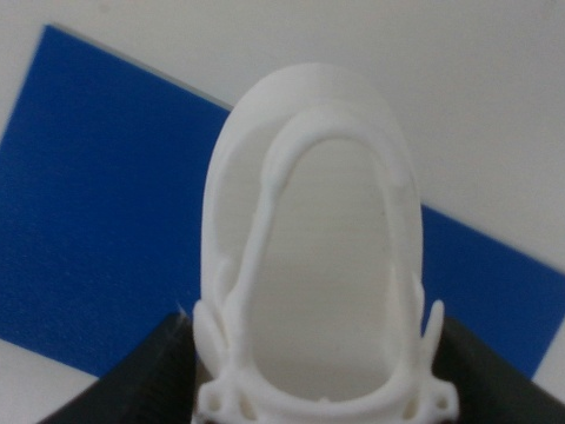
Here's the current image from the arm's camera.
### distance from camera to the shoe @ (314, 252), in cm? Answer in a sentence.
The shoe @ (314, 252) has a depth from the camera of 12.9 cm.

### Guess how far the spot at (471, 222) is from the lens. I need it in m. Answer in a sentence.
The estimated depth of the spot at (471, 222) from the camera is 0.197 m.

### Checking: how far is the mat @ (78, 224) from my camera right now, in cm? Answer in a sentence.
The mat @ (78, 224) sits 17.1 cm from the camera.

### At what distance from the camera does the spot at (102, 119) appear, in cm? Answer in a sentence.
The spot at (102, 119) is at a depth of 16.5 cm.

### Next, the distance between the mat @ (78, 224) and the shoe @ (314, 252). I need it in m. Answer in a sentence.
The 3D distance between the mat @ (78, 224) and the shoe @ (314, 252) comes to 0.085 m.

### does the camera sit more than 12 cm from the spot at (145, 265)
yes

